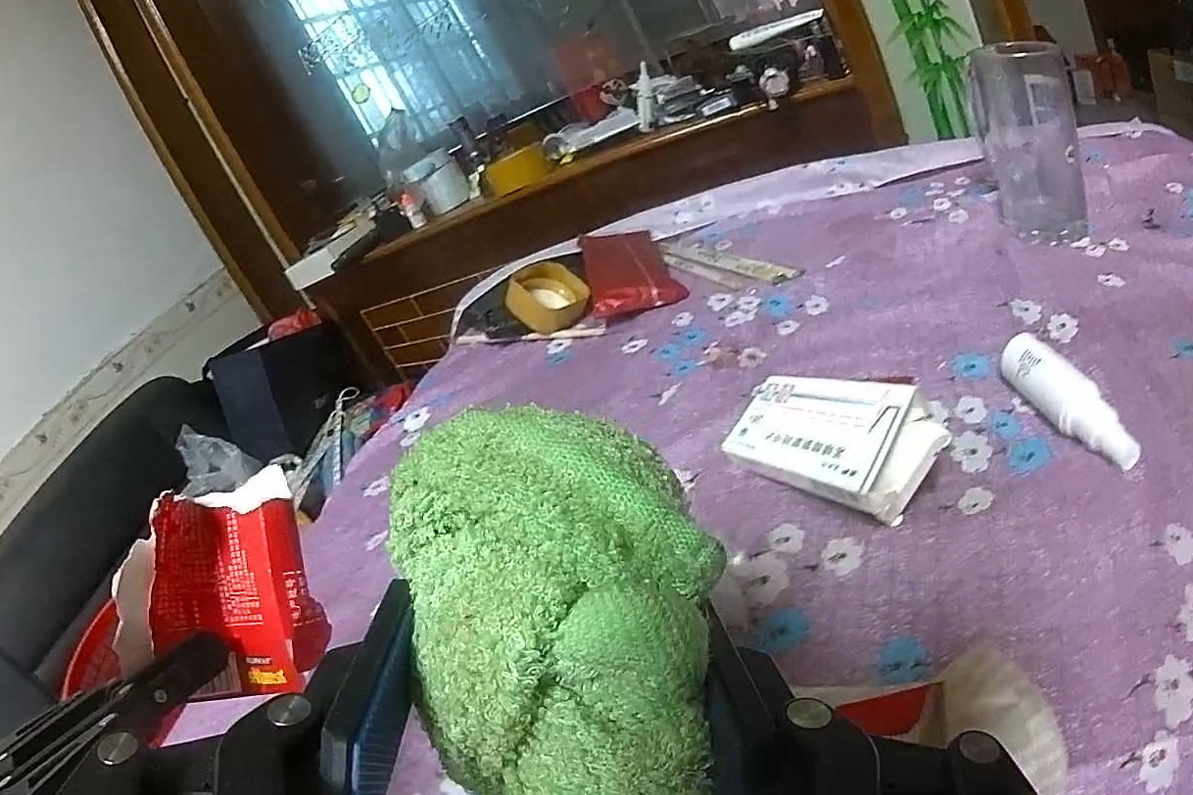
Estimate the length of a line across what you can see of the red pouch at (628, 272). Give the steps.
Physical size ≈ 7.9 cm
Endpoints: (586, 280), (667, 265)
Size in pixels = sqrt((667 - 586)^2 + (280 - 265)^2) = 82 px
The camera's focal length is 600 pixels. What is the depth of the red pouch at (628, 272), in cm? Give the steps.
Depth = focal length * physical size / size in pixels = 600 * 7.9 / 82 = 57.8 cm
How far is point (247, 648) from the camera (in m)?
0.206
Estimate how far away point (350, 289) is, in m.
1.256
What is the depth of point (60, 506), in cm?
102.4
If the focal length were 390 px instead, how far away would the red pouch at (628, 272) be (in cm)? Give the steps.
Depth = focal length * physical size / size in pixels = 390 * 7.9 / 82 = 37.6 cm
